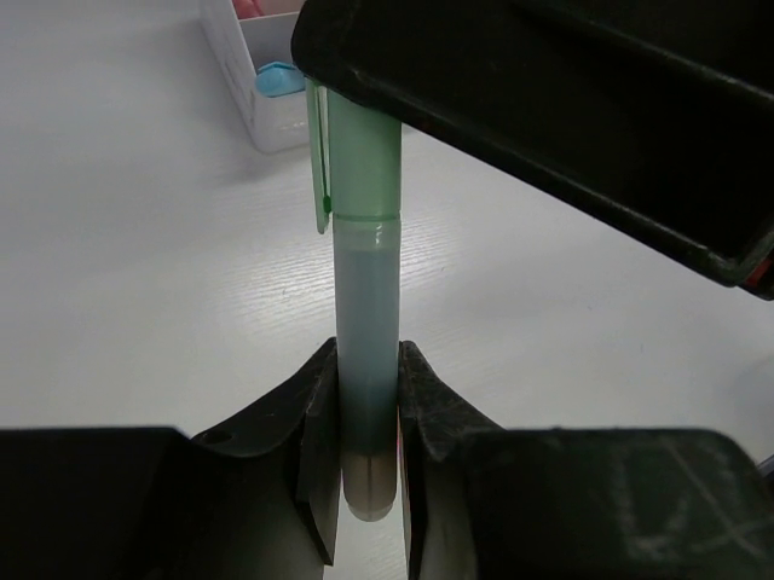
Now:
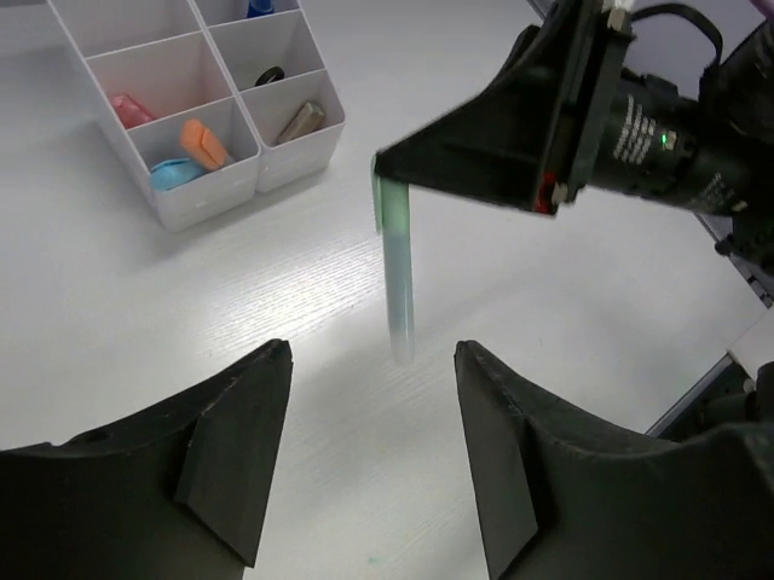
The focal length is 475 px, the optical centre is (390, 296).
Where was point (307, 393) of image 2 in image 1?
hidden
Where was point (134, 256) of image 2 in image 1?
[219, 171]
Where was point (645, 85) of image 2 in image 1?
moved
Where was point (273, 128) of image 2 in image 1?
hidden
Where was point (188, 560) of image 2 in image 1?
on the gripper
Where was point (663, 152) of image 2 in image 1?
moved
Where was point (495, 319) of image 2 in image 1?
[595, 313]
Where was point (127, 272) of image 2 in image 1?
[209, 186]
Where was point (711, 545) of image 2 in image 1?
on the gripper
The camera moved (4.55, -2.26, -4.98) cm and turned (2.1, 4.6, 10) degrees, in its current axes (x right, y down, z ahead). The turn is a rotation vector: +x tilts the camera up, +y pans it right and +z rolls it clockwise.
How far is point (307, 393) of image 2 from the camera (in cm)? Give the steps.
In image 1: hidden, so can't triangulate
Estimated depth: about 41.2 cm
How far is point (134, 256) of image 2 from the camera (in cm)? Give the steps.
In image 1: (219, 171)
Lens distortion: small
With the camera's turn undone = (219, 171) rotated by (-2.1, -4.6, -10) degrees = (158, 221)
Parallax in y = 221 - 256 = -35 px
Pixels from centre = 221 - 296 = -75 px
Depth = (focal length * move down - pixels from centre * move ahead) / parallax = (475 * (-2.26) - (-75) * (-4.98)) / (-35) = (-1073.5 - 373.5) / (-35) = -1447 / (-35) = 41.3 cm
